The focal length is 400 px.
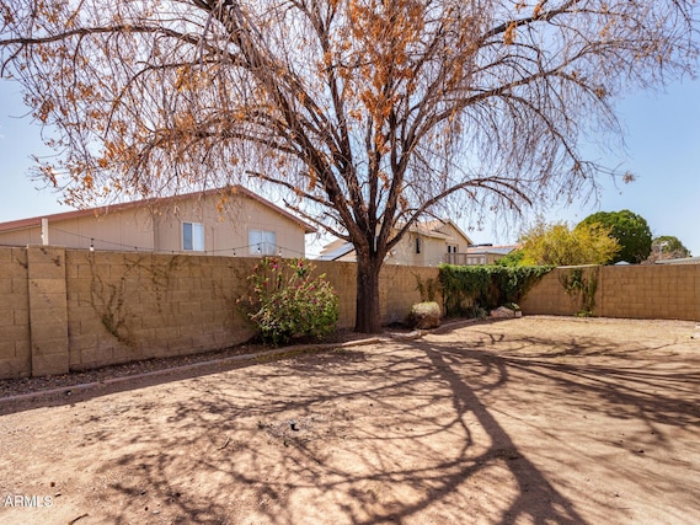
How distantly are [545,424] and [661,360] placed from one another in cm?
514

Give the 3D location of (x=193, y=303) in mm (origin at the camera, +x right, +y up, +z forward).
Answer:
(-2793, -728, 7217)

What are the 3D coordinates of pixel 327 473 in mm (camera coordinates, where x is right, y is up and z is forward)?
(-159, -1539, 2907)

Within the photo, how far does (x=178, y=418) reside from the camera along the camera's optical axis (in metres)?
4.10

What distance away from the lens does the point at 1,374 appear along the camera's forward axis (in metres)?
5.12

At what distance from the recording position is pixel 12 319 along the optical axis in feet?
17.1

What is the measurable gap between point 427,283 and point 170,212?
28.6 ft

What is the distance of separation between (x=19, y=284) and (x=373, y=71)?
5444 mm

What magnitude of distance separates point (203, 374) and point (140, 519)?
12.5 ft

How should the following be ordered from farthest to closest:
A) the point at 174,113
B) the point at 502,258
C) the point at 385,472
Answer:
1. the point at 502,258
2. the point at 174,113
3. the point at 385,472

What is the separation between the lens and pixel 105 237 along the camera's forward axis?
1185 centimetres

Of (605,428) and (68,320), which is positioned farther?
(68,320)

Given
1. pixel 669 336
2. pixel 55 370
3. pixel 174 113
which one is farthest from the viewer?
pixel 669 336

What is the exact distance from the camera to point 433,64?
586cm

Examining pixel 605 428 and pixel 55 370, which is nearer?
pixel 605 428

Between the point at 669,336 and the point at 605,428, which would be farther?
the point at 669,336

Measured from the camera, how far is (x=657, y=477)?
2804 mm

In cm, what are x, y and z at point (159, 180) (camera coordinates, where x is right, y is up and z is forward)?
(-323, 140, 684)

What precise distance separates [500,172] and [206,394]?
7.06 metres

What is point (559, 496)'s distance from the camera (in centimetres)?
256

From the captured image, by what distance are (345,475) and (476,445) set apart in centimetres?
124

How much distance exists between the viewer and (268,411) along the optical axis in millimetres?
4315

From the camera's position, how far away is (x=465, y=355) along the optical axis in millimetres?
7749
